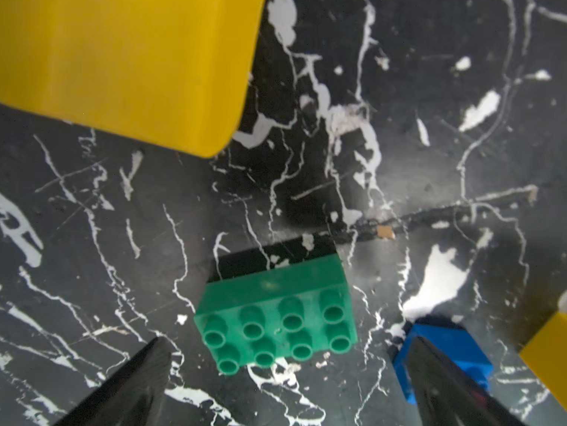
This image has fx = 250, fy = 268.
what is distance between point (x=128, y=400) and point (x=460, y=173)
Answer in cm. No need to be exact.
~13 centimetres
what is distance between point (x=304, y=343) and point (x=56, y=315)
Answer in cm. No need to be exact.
~12 centimetres
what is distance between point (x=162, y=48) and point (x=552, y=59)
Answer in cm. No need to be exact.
~12 centimetres
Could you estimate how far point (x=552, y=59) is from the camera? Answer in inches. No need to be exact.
Roughly 3 inches.
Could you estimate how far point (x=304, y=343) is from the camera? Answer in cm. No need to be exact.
About 10 centimetres from the camera.
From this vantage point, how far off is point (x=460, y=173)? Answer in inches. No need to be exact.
About 4 inches.
